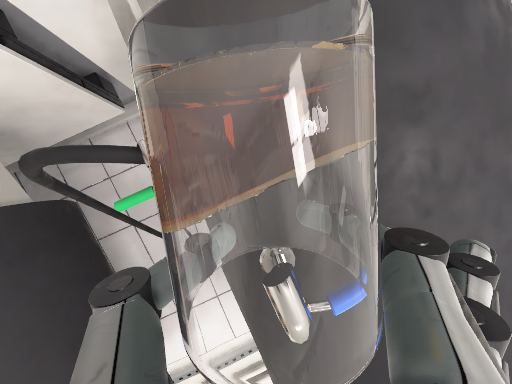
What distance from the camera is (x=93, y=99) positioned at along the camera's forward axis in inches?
30.69

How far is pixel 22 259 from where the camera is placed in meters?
0.462

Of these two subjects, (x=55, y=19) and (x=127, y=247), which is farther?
(x=127, y=247)

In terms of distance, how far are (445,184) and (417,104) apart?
2.99 inches

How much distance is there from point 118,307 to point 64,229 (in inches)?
28.81

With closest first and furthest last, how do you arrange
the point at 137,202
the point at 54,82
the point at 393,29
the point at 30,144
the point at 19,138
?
the point at 393,29 → the point at 137,202 → the point at 54,82 → the point at 19,138 → the point at 30,144

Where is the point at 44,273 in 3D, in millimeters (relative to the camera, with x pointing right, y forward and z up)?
(-520, 487, -200)

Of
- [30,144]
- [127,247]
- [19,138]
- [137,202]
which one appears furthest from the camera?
[127,247]

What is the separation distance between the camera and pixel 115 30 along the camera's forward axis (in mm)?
554

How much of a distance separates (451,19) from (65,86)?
96.6 cm

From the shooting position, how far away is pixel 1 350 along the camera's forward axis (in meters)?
0.394

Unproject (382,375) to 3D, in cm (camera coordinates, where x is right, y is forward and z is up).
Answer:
(14.1, 22.1, -20.5)

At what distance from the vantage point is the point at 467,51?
0.569 ft

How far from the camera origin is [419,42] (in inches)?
6.61

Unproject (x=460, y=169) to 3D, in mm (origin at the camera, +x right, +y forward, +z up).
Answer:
(184, 178, 20)

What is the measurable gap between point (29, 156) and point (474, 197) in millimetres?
495

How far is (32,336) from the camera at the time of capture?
433 mm

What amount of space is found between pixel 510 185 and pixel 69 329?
0.836 m

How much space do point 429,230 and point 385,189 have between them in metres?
0.057

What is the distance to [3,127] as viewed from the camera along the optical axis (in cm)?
71.9

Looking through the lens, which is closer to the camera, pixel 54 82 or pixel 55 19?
pixel 55 19

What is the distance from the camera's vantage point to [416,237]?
68 millimetres

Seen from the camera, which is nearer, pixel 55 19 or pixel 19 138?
pixel 55 19
